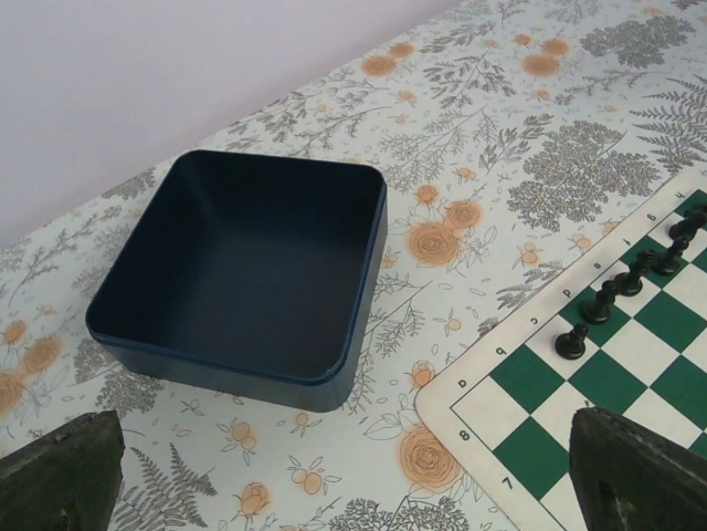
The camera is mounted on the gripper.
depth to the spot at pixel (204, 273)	40.5 centimeters
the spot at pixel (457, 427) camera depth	31.7 centimeters
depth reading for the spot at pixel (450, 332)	35.8 centimeters
